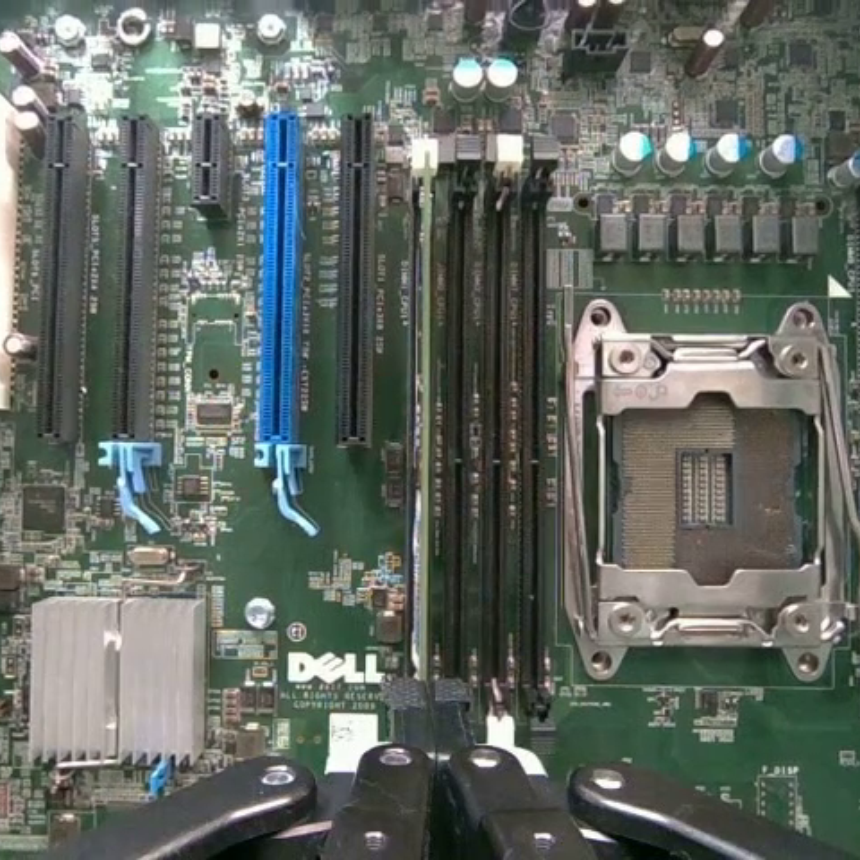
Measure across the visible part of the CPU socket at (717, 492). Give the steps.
Actual span ≈ 8.4 cm
Opposite edges: (716, 645), (719, 335)
Span in pixels = √((719 - 716)² + (645 - 335)²) = 310 px
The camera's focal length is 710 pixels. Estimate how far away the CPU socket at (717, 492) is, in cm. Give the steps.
Distance = focal length · actual span / span in pixels = 710 · 8.4 / 310 = 19.2 cm
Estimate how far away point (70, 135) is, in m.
0.193
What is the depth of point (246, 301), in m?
0.200
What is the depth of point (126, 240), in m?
0.193
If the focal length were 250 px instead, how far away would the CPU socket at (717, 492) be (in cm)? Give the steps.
Distance = focal length · actual span / span in pixels = 250 · 8.4 / 310 = 6.8 cm
